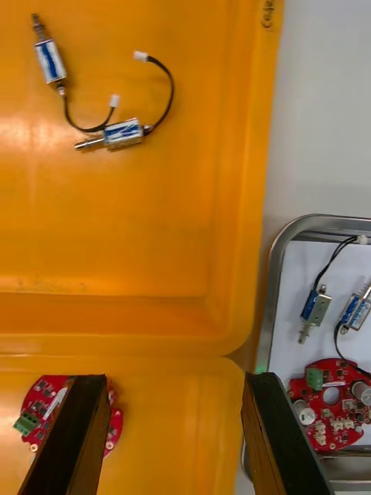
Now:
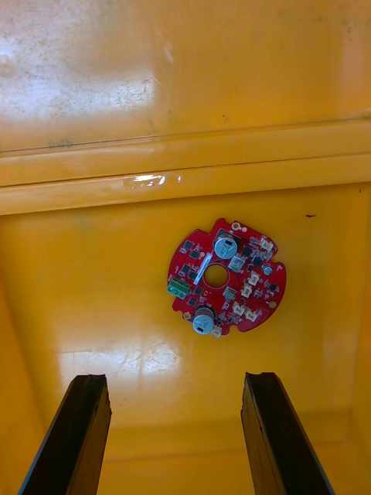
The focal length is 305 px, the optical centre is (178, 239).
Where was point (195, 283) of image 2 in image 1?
[44, 418]
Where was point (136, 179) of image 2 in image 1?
out of view
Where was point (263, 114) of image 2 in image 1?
[116, 287]
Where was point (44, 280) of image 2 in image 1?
out of view
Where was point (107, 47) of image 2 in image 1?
out of view
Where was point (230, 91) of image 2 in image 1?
[89, 266]
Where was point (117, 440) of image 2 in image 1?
out of view
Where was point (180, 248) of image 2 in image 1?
[35, 386]
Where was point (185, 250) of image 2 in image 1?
[38, 388]
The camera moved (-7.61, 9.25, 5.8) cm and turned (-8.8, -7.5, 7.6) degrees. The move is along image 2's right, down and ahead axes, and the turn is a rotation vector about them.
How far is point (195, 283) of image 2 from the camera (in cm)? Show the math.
Match in image 1: (44, 418)
Lens distortion: small
Corrected for the turn = (44, 418) rotated by (8.8, 7.5, -7.6) degrees = (116, 366)
Shift in y = 366 - 283 = 83 px
Pixels from centre = 366 - 239 = 127 px
Depth = (focal length * move down - pixels from centre * move ahead) / shift = (305 * 9.25 - 127 * 5.8) / 83 = (2821.25 - 736.6) / 83 = 2084.65 / 83 = 25.1 cm
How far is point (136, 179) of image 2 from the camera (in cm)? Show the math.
Match in image 1: out of view, so can't triangulate
Depth by eye ≈ 16.2 cm
